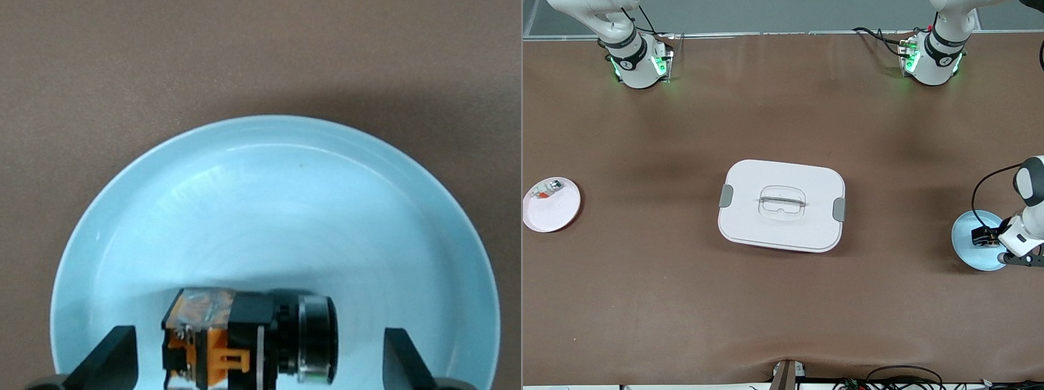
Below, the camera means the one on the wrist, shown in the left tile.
- Please give distance of the surface at (115,251) from the orange switch at (248,347). (Unit: cm) A rough figure will do. Answer in JSON.
- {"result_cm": 7}
- The surface at (115,251) and the orange switch at (248,347): which one is nearer to the camera? Answer in JSON.
- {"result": "orange switch at (248,347)"}
- What depth would a depth sensor at the camera report for the pale blue plate at (370,210) in cm? A rough figure will do. Answer in JSON.
- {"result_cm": 17}
